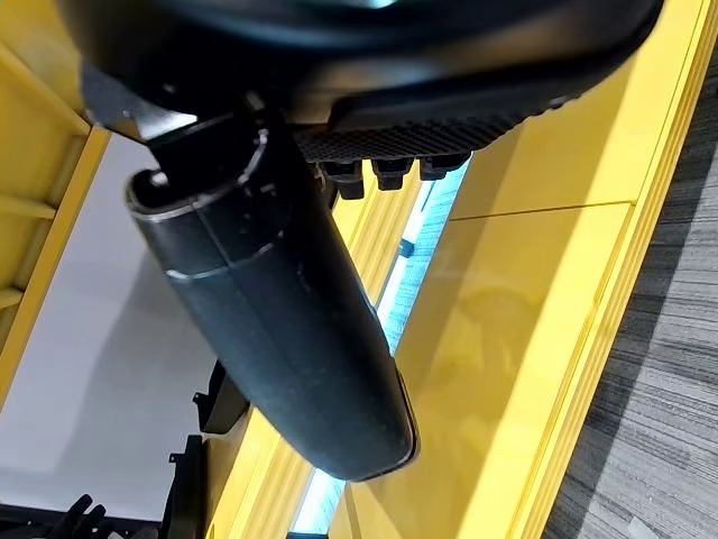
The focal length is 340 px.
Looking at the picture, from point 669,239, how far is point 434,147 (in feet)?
2.691

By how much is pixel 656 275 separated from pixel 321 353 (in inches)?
31.84

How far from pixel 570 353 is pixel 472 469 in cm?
22.8

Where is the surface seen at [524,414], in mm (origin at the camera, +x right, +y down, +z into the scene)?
(235, 192, 478)

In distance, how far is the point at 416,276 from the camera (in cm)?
89.0

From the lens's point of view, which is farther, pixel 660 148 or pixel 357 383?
pixel 660 148

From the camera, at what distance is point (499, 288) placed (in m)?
0.619

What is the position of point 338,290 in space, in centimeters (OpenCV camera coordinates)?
(-0.4, 0.2, 7.0)

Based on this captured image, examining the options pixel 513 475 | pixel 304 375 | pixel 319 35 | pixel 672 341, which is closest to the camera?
pixel 319 35

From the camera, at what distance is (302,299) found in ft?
0.218

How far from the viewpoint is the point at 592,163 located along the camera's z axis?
0.551 m

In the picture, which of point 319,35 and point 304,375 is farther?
point 304,375

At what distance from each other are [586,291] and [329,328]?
515 millimetres

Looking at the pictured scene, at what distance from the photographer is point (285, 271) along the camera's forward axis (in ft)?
0.205

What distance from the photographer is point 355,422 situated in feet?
0.276

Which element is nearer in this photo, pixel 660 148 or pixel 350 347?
pixel 350 347

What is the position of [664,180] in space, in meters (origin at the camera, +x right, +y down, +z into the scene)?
(0.433, -0.139, 0.476)

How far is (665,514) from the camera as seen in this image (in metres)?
0.512

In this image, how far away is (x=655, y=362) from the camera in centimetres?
59.5

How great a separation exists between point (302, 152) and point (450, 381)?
0.634 meters

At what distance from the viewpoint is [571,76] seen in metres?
0.049

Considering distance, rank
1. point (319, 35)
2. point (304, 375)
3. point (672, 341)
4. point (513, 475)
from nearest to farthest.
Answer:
point (319, 35) < point (304, 375) < point (513, 475) < point (672, 341)

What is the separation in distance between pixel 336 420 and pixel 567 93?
0.079 m
